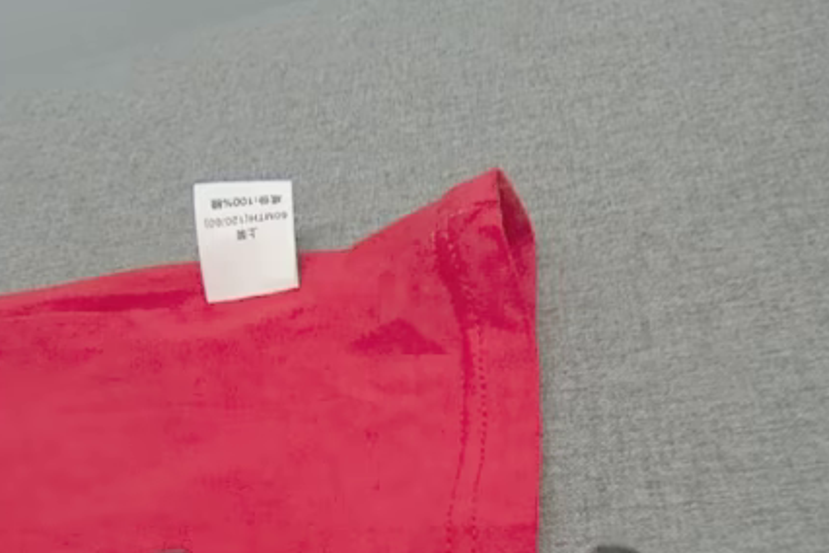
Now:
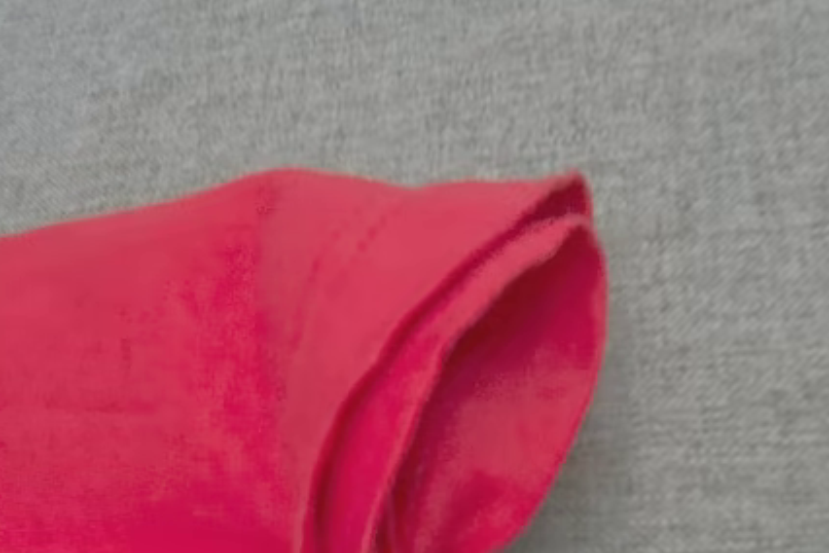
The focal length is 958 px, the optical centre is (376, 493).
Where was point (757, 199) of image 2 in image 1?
[649, 484]
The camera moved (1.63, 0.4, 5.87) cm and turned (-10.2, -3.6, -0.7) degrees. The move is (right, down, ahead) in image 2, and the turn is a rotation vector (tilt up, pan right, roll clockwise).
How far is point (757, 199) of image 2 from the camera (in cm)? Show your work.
Same point in image 1: (649, 484)
Lens distortion: small
Corrected for the turn = (649, 484) rotated by (10.2, 3.6, 0.7) degrees = (722, 313)
Disparity in y = 313 - 199 = 114 px
Pixels from centre = 313 - 493 = -180 px
Depth = (focal length * move down - pixels from centre * move ahead) / disparity = (958 * 0.4 - (-180) * 5.87) / 114 = (383.2 - (-1056.6)) / 114 = 1439.8 / 114 = 12.6 cm
